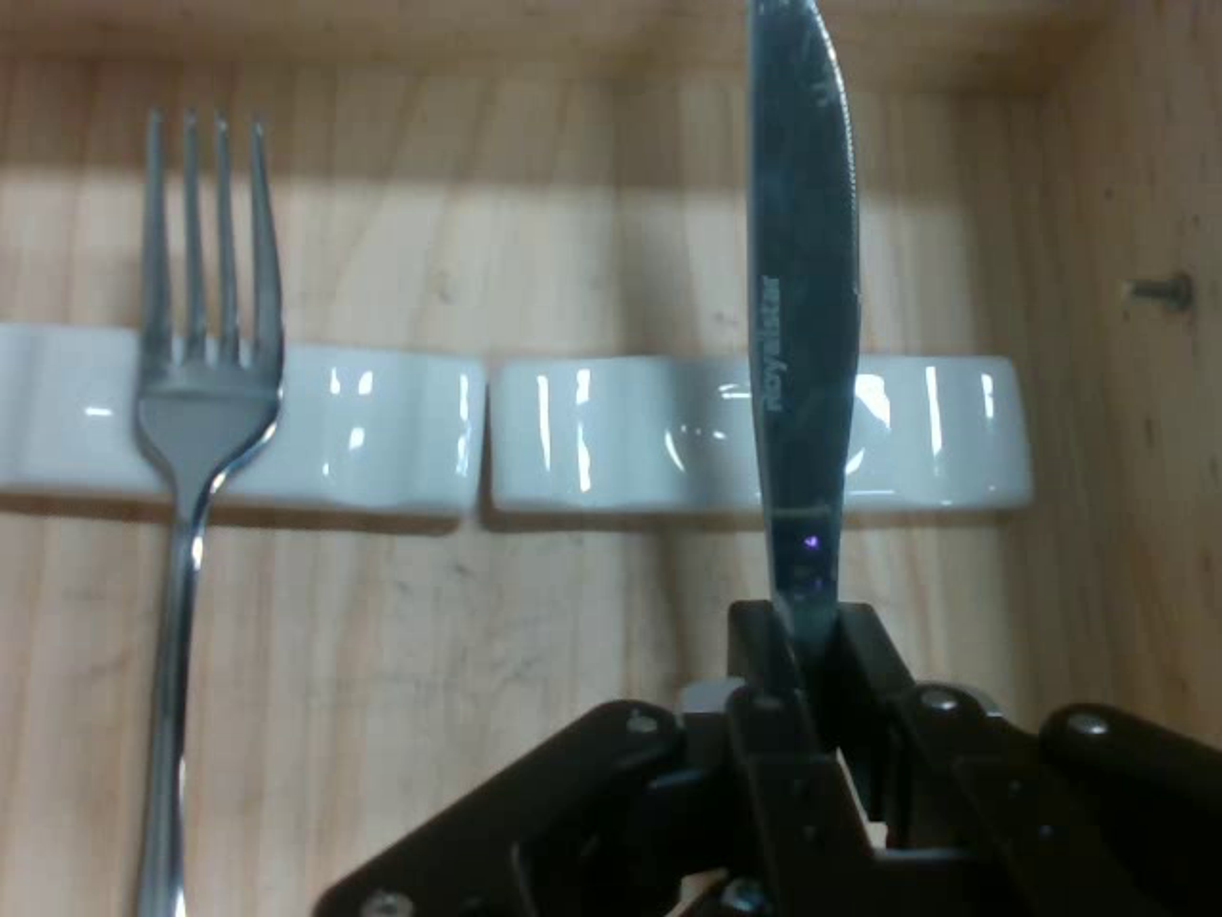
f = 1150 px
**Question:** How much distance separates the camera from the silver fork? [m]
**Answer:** 0.225 metres or so.

